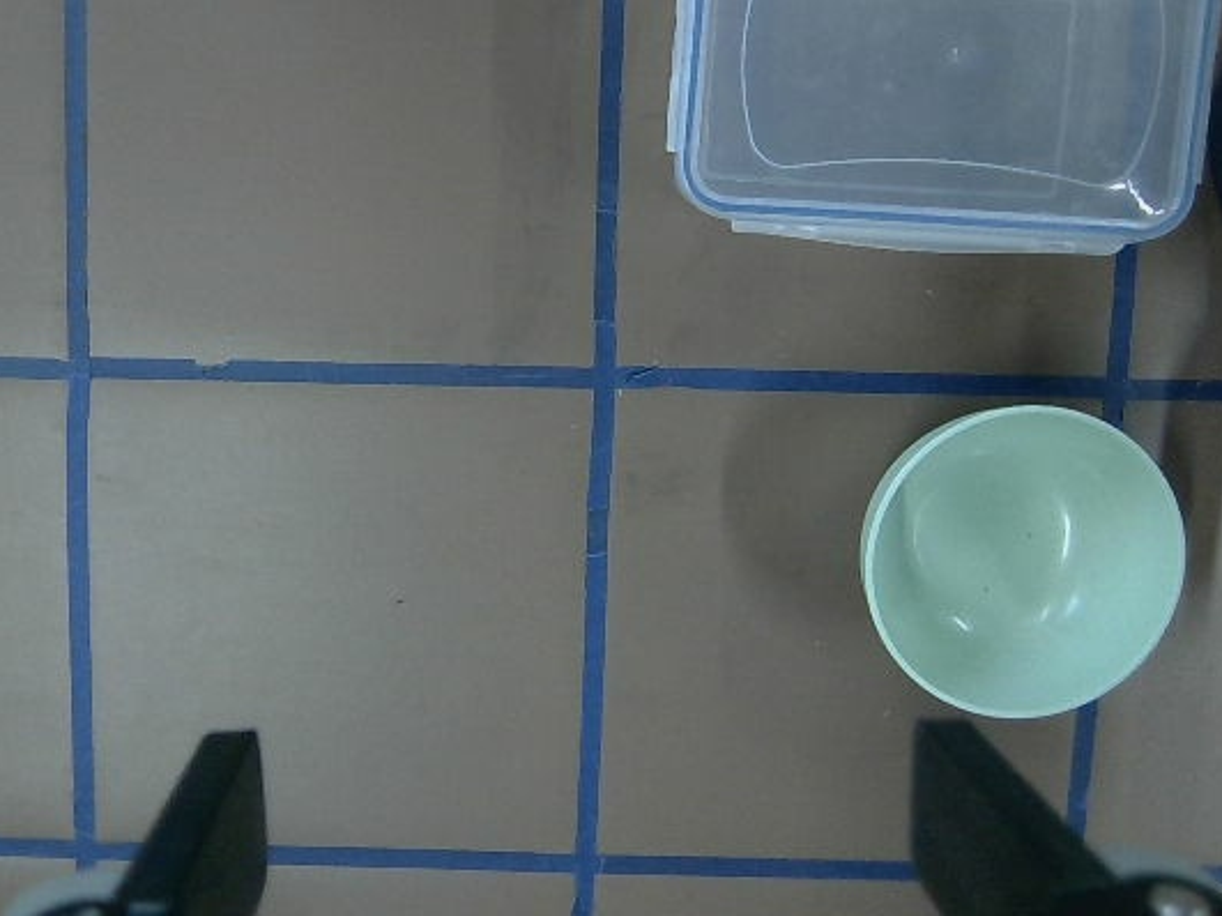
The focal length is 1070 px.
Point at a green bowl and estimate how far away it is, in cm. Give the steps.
Position in the image: (1020, 537)
Endpoints: (1022, 406), (1022, 716)
Apparent span = 716 - 406 = 310 px
True span ~ 13.5 cm
Distance from the camera = focal length * true span / apparent span = 1070 * 13.5 / 310 = 46.6 cm
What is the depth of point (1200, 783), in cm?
51.4
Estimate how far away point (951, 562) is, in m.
0.500
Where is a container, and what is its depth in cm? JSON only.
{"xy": [923, 63], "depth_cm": 41.8}
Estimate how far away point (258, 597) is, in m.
0.511
